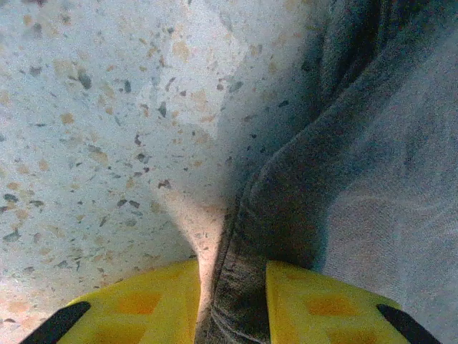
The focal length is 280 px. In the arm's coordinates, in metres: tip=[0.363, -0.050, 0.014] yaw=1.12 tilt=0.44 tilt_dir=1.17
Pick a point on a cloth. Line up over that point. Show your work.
Cloth: at (353, 203)
Going straight down, the gripper lands at: (231, 272)
Gap right in the image ~ 0.046 m
Gap up in the image ~ 0.017 m
Image right, in the arm's axes = (cos(yaw), sin(yaw)) = (cos(1.12), sin(1.12)) = (0.436, 0.900)
Image up, in the arm's axes = (-sin(yaw), cos(yaw)) = (-0.900, 0.436)
Move = gap right * image right + gap up * image up = 0.046 * (0.436, 0.900) + 0.017 * (-0.900, 0.436) = (0.005, 0.049) m
Target = tip + move = (0.363, -0.050) + (0.005, 0.049) = (0.368, -0.001) m
Distance to move = sqrt(0.005**2 + 0.049**2) = 0.049 m
Lined up before moving (within 0.02 m)? 0.049 >= 0.02, so no
